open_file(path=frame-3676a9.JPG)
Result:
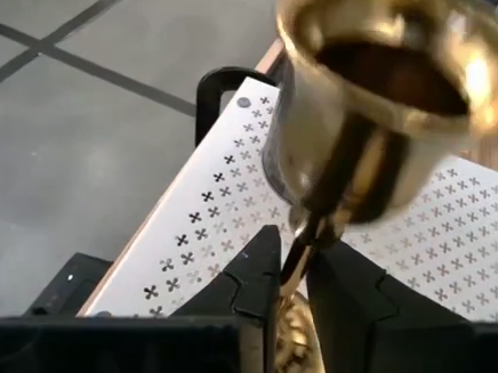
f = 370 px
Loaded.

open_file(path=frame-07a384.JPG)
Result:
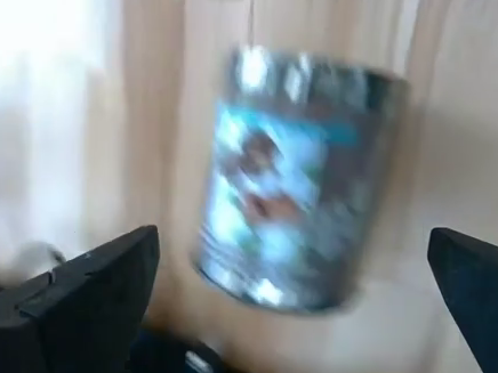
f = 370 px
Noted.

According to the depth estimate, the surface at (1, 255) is 11.4 in from the camera.
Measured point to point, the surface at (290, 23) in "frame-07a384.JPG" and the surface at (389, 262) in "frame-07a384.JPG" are 5.2 in apart.
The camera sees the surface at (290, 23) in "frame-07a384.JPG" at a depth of 7.3 in.
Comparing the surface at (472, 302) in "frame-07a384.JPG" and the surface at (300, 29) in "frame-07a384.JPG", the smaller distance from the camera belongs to the surface at (472, 302) in "frame-07a384.JPG".
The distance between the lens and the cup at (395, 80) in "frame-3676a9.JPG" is 3.4 in.
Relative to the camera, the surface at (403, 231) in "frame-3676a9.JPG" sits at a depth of 8.7 in.
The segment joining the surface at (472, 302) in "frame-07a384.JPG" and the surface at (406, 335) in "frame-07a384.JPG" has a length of 4.6 in.
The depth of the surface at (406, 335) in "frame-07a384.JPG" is 7.4 in.
